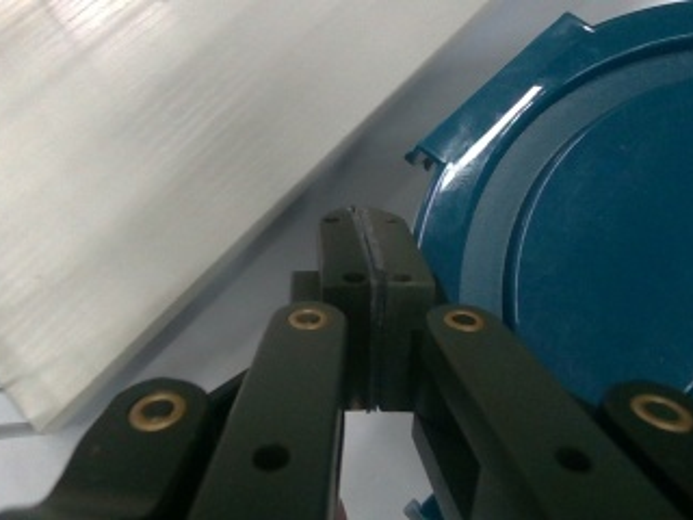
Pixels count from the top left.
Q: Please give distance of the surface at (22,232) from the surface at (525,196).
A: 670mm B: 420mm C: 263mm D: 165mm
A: D
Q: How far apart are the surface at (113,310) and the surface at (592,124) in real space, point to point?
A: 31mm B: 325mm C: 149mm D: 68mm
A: C
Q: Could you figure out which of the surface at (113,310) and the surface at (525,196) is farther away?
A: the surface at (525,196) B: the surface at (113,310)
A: B
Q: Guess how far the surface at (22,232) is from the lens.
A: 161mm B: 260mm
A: A
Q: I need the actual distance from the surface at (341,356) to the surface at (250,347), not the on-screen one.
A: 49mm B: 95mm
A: B
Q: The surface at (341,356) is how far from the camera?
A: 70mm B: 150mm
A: A
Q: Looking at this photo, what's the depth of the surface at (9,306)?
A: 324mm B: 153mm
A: B
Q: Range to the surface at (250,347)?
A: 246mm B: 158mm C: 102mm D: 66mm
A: B
